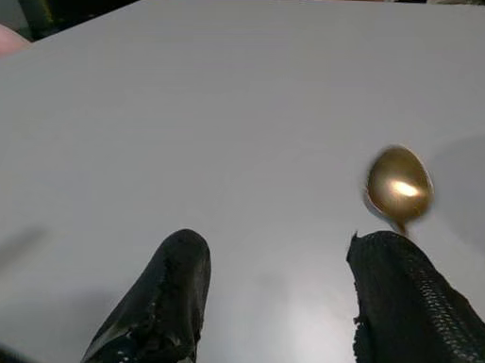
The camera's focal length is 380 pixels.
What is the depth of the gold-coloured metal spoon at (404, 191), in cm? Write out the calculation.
Actual size ≈ 4.4 cm
Endpoints: (374, 161), (425, 212)
Size in pixels = sqrt((425 - 374)^2 + (212 - 161)^2) = 72 px
Distance from the camera = focal length * actual size / size in pixels = 380 * 4.4 / 72 = 23.2 cm
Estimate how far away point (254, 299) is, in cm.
18.1
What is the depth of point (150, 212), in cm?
23.5
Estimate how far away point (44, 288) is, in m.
0.197
